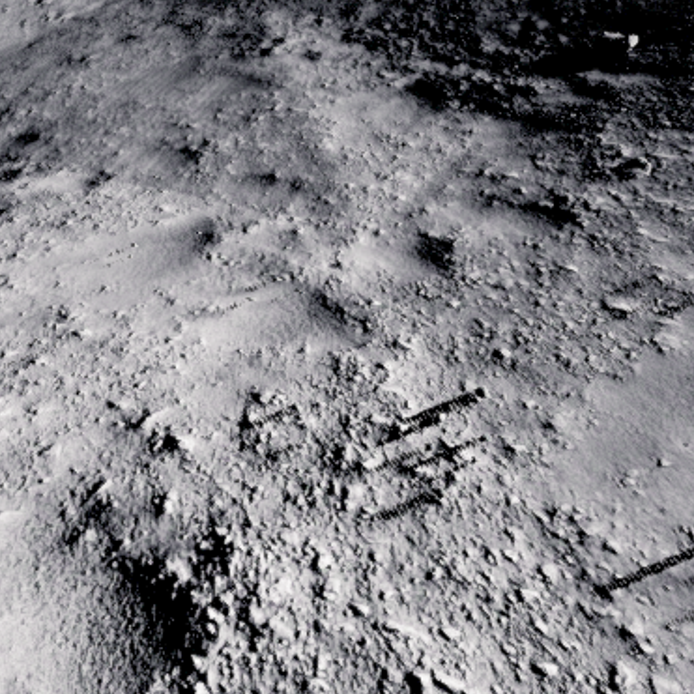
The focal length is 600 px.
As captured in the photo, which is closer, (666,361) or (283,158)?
(666,361)

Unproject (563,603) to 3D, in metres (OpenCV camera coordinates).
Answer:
(0.79, 0.94, 2.17)

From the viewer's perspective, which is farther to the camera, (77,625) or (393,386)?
(393,386)

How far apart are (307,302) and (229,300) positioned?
0.53 metres

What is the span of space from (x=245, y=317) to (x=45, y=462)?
1523 mm

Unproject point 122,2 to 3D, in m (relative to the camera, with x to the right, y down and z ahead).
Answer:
(-4.79, -7.29, 12.91)

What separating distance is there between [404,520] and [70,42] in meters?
12.1

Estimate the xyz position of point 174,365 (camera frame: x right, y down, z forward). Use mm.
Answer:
(-968, 110, 3337)

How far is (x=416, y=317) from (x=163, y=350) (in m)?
1.58

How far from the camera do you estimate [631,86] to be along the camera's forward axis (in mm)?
7160

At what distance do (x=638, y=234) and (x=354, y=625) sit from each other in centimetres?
360

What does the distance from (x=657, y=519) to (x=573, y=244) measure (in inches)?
97.9

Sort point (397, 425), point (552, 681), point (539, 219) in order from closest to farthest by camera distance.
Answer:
point (552, 681) → point (397, 425) → point (539, 219)

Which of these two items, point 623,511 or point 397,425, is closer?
point 623,511

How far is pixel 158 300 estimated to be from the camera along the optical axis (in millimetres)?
4029

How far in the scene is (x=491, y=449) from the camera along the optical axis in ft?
9.33

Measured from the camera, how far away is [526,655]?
1992 mm

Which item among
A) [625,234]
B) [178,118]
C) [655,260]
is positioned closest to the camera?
[655,260]

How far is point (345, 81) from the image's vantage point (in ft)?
26.6

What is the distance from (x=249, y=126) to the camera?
723 centimetres

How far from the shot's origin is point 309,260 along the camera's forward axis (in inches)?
179

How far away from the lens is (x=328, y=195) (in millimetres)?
5640

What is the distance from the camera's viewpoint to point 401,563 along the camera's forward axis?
2.28 metres
